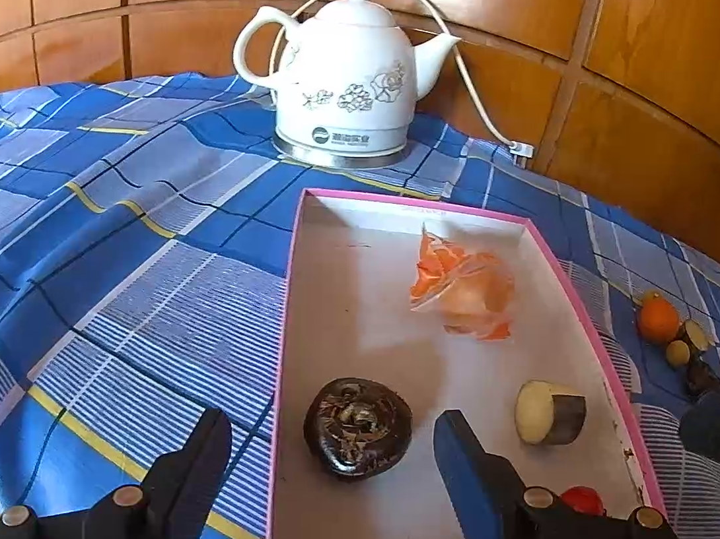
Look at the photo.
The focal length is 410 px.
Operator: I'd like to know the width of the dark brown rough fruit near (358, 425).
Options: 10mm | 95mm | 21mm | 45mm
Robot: 45mm
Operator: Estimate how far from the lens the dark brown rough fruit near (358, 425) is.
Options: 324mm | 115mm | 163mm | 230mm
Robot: 163mm
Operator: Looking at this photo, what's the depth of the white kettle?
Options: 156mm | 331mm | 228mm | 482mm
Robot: 331mm
